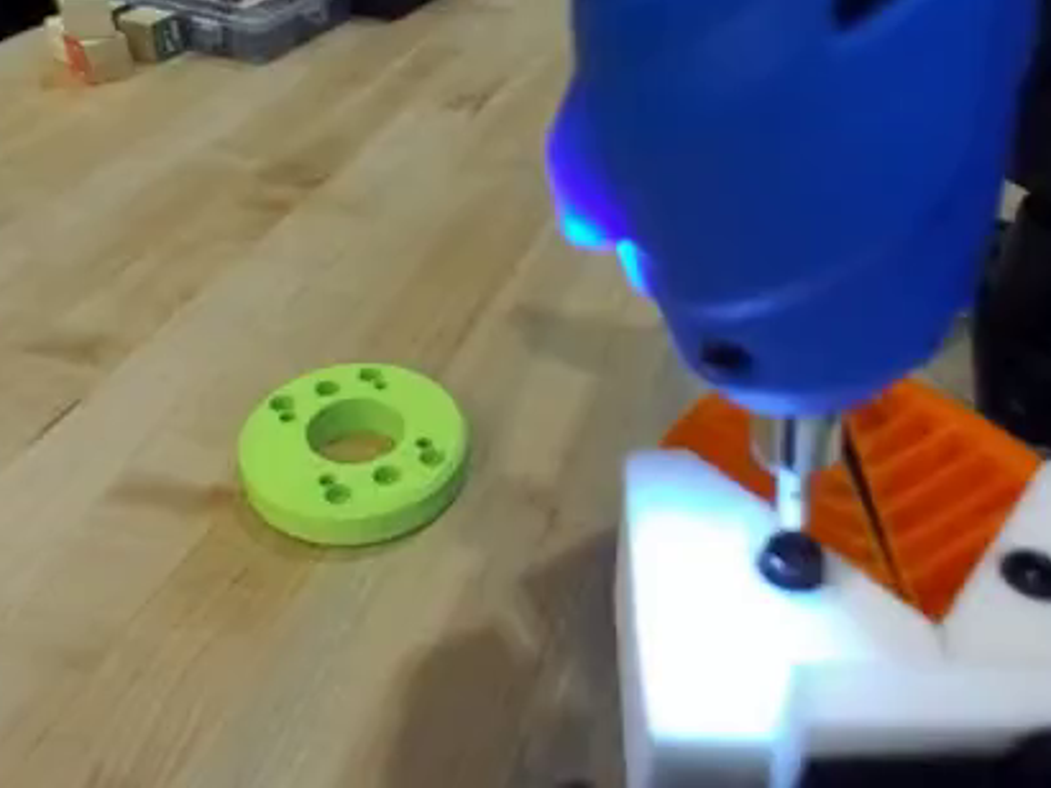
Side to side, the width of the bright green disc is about 8.6 centimeters.
